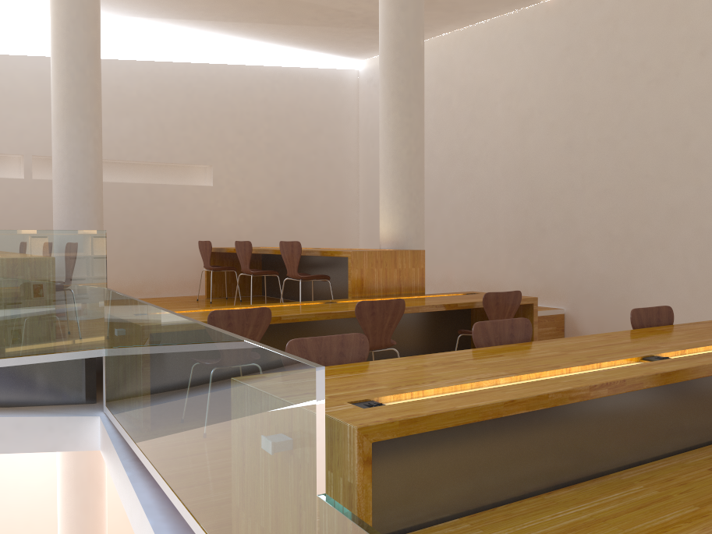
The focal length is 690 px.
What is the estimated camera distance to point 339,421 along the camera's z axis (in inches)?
72.7

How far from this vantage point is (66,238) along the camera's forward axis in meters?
4.31

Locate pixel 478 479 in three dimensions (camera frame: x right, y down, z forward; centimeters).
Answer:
(36, 62, 204)

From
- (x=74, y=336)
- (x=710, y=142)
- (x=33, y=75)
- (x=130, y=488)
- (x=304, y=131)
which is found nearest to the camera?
(x=130, y=488)

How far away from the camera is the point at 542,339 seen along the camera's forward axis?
6.78 m

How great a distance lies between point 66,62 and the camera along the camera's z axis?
19.5 feet

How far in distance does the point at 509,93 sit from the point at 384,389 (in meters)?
5.94

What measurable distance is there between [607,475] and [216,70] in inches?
298

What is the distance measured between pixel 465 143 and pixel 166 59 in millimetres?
3810

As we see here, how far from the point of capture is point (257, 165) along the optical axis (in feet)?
29.7

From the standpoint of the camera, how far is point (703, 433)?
8.81 ft

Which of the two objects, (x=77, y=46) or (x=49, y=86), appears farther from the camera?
(x=49, y=86)

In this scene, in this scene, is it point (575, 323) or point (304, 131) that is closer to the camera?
point (575, 323)

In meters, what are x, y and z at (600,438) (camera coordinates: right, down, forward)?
(0.82, 0.57, 2.34)

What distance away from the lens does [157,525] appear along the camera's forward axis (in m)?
3.15

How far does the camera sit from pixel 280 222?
9.26 meters

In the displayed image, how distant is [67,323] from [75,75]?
270 cm

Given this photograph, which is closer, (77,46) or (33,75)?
(77,46)

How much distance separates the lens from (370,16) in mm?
7707

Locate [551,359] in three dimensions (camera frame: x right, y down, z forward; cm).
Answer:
(77, 37, 276)

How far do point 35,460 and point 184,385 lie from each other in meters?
5.91

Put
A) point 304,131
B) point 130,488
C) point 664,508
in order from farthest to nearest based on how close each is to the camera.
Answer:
1. point 304,131
2. point 130,488
3. point 664,508

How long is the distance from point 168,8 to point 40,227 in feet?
9.17
